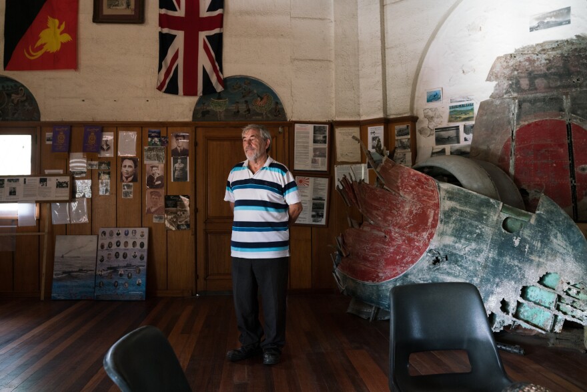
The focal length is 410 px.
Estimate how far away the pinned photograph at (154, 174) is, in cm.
523.8
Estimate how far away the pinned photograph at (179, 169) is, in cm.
525.4
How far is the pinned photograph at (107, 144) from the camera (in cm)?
522.3
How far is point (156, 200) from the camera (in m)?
5.23
